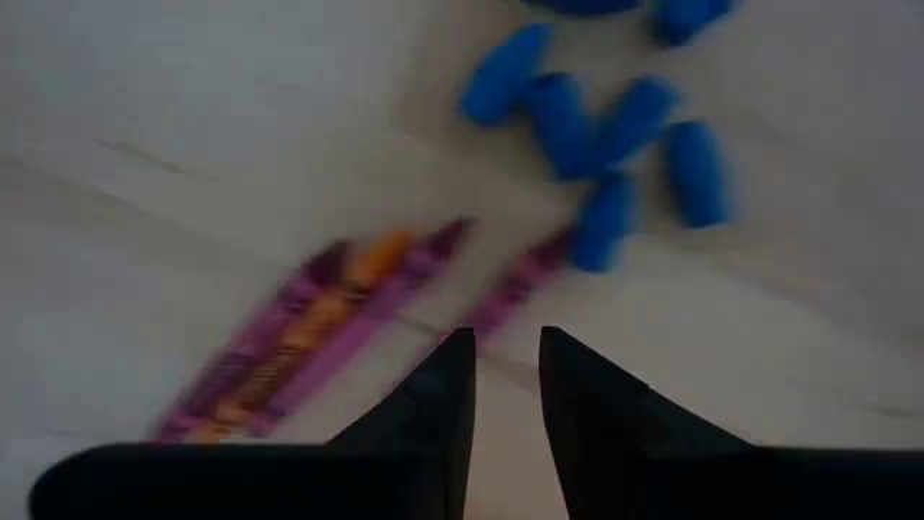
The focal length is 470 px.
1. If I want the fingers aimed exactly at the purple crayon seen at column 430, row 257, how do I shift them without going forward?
20 mm to the left, 13 mm up.
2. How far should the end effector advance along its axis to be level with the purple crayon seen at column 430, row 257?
22 mm.
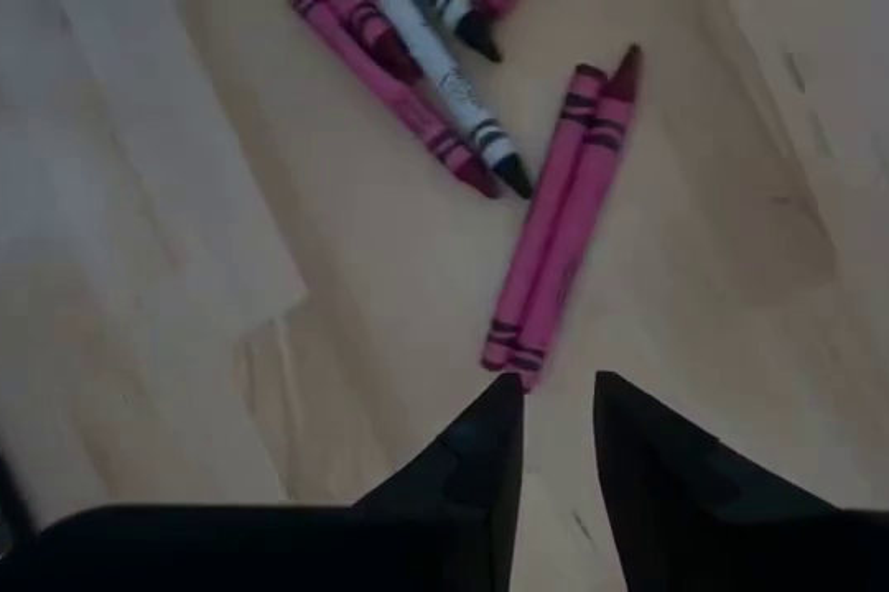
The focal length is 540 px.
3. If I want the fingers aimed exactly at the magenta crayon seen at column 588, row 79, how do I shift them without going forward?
9 mm to the right, 60 mm up.
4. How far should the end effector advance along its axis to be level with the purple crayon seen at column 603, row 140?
41 mm.
